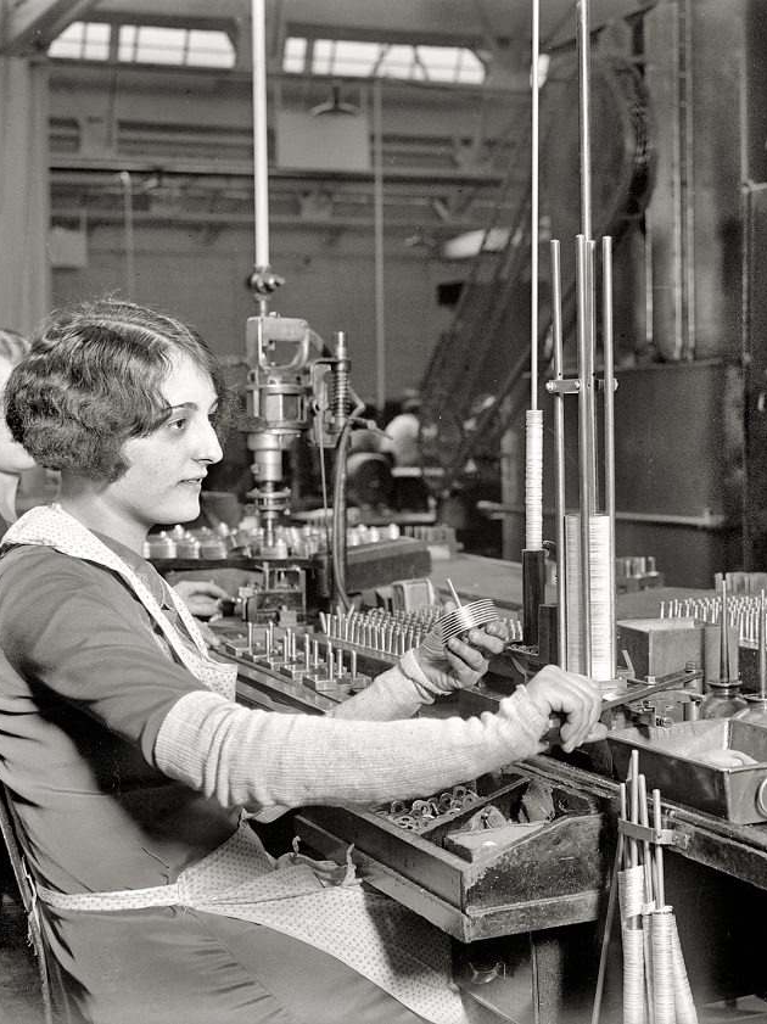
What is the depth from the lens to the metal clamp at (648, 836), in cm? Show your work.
Edges: (617, 829), (687, 842)
Physical size across the view ≈ 8.0 cm
Size in the image = √((687 − 617)² + (842 − 829)²) = 71 px
Focal length ≈ 1300 px
Depth = focal length × physical size / size in the image = 1300 × 8.0 / 71 = 146.5 cm
